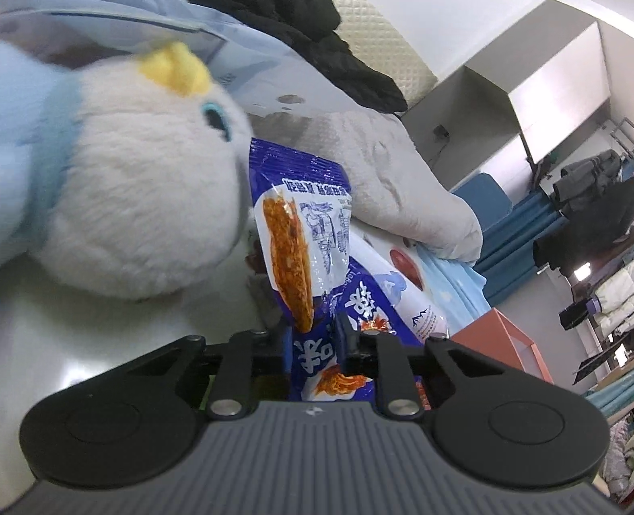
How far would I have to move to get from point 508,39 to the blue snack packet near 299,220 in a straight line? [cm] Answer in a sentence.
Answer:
The distance is about 222 cm.
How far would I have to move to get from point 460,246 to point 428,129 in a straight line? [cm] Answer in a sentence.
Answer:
The distance is about 153 cm.
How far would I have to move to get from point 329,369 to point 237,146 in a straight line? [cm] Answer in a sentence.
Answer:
The distance is about 12 cm.
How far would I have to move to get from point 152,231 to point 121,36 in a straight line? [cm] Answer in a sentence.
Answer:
The distance is about 9 cm.
